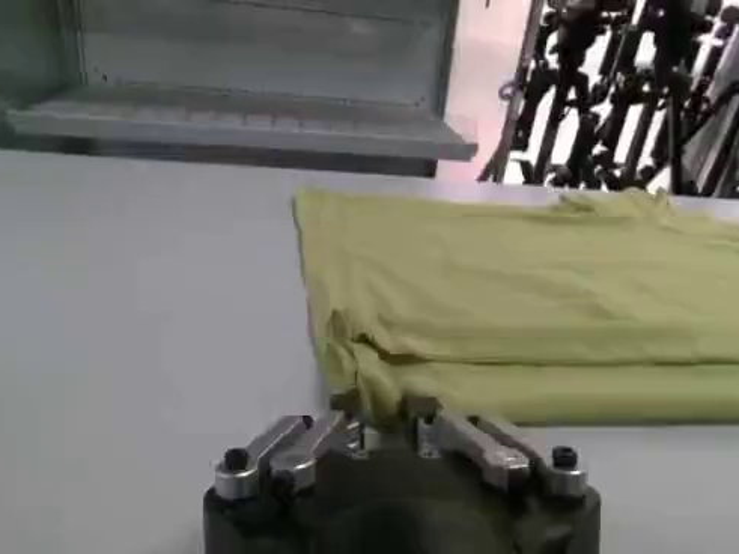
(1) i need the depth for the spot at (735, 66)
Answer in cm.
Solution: 135.0cm
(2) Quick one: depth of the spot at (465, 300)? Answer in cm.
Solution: 32.8cm
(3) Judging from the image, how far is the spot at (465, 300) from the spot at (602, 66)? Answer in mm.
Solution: 954mm
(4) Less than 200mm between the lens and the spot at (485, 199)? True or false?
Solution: false
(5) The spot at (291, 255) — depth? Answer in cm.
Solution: 35.8cm
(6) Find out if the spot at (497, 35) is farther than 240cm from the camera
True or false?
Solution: false
